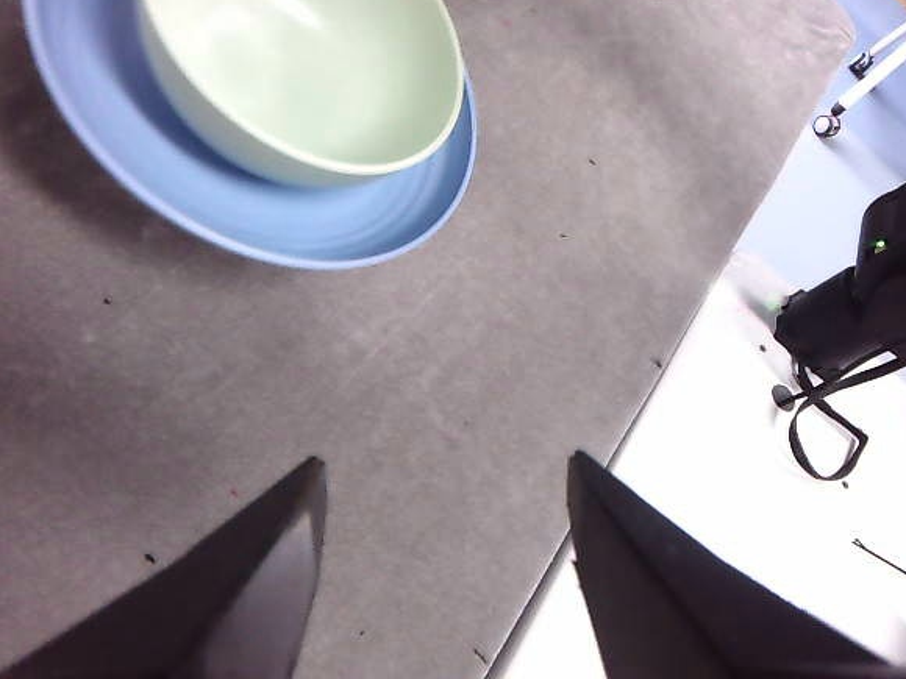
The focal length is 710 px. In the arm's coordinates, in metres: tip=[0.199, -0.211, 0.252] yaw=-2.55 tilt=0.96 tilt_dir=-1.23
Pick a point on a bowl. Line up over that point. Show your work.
Bowl: pixel (300, 47)
Where the gripper would land: (271, 642)
Error right in the picture: about -0.032 m (measured in the arm's xy plane; from this camera angle, the point appears right of the landing spot)
Error up in the picture: about 0.278 m
Picture right, in the arm's axes = (cos(yaw), sin(yaw)) = (cos(-2.55), sin(-2.55)) = (-0.830, -0.558)
Picture up, in the arm's axes = (-sin(yaw), cos(yaw)) = (0.558, -0.830)
Move = error right * picture right + error up * picture up = -0.032 * (-0.830, -0.558) + 0.278 * (0.558, -0.830) = (0.182, -0.213) m
Goal = tip + move = (0.199, -0.211) + (0.182, -0.213) = (0.381, -0.424) m
Length of the move = sqrt(0.182^2 + (-0.213)^2) = 0.280 m
Lined up before moving (within 0.02 m)? 0.280 >= 0.02, so no
